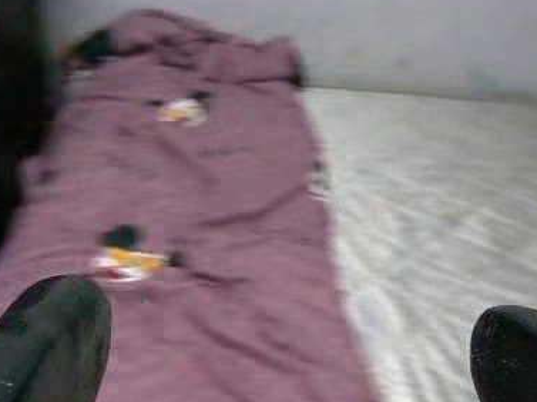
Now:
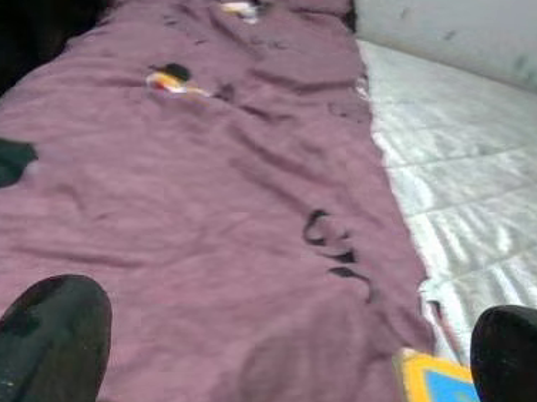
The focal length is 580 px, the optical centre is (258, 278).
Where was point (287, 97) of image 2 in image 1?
[240, 239]
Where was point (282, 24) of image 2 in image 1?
[228, 114]
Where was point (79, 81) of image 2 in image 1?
hidden
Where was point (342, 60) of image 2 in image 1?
[292, 148]
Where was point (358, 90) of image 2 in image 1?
[312, 190]
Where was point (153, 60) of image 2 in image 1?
[103, 225]
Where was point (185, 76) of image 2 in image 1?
[137, 240]
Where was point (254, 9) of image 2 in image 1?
[197, 106]
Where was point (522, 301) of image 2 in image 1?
out of view
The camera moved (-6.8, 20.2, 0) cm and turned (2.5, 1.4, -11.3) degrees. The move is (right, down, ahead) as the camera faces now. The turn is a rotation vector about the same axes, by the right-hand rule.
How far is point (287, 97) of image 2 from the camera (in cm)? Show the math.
Same point in image 1: (240, 239)
Lens distortion: small
Corrected for the turn = (240, 239) rotated by (-2.5, -1.4, 11.3) degrees = (231, 260)
Disparity in y = 260 − 97 = 163 px
Pixels from centre = 260 − 278 = -18 px
Depth = (focal length × move down − pixels from centre × move ahead) / disparity = (580 × 20.2 − (-18) × 0) / 163 = (11716 − 0) / 163 = 11716 / 163 = 71.9 cm
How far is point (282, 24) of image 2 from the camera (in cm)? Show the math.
Same point in image 1: (228, 114)
Lens distortion: small
Corrected for the turn = (228, 114) rotated by (-2.5, -1.4, 11.3) degrees = (244, 137)
Disparity in y = 137 − 24 = 113 px
Pixels from centre = 137 − 278 = -141 px
Depth = (focal length × move down − pixels from centre × move ahead) / disparity = (580 × 20.2 − (-141) × 0) / 113 = (11716 − 0) / 113 = 11716 / 113 = 103.7 cm
